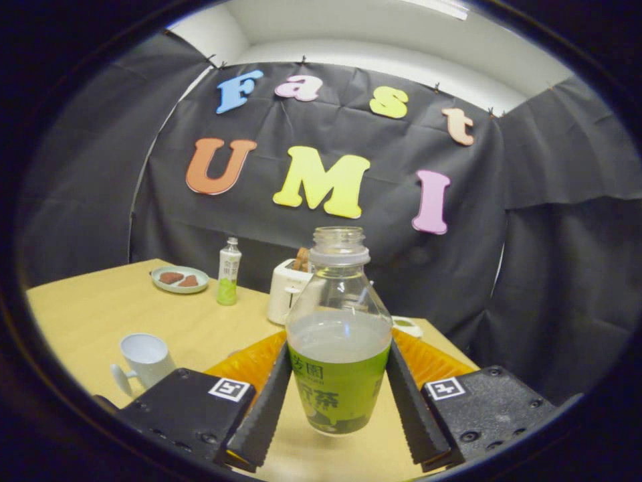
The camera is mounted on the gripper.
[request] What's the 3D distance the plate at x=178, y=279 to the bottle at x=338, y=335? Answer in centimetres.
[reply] The Euclidean distance from the plate at x=178, y=279 to the bottle at x=338, y=335 measures 71.4 centimetres.
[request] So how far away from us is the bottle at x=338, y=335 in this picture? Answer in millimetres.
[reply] The bottle at x=338, y=335 is at a depth of 97 millimetres.
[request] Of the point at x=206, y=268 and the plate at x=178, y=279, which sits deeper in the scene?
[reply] Measured from the camera, the farther of the point at x=206, y=268 and the plate at x=178, y=279 is the point at x=206, y=268.
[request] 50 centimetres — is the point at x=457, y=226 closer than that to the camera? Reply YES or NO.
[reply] NO
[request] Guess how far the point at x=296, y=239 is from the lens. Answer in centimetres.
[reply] The point at x=296, y=239 has a depth from the camera of 78.9 centimetres.
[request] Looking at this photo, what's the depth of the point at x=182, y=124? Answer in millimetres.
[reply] From where the picture was taken, the point at x=182, y=124 is about 790 millimetres away.
